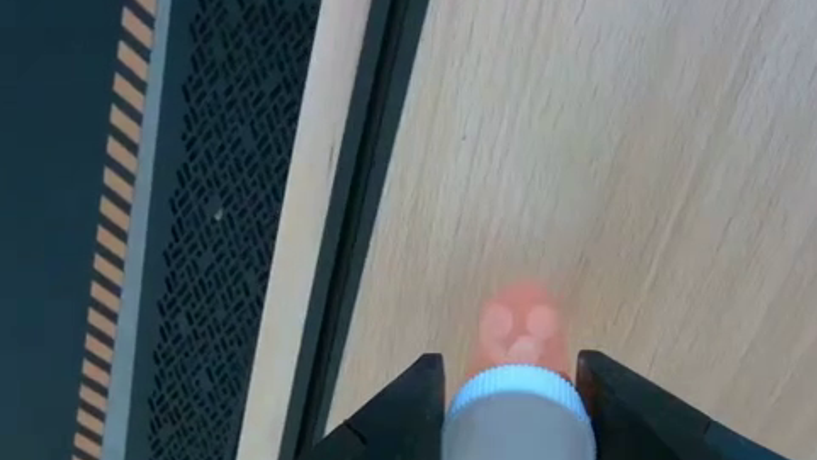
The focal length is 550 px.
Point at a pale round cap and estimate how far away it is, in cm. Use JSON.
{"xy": [517, 442], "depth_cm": 8.8}
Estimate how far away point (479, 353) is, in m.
0.164
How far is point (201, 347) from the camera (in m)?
0.549
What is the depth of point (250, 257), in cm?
51.9
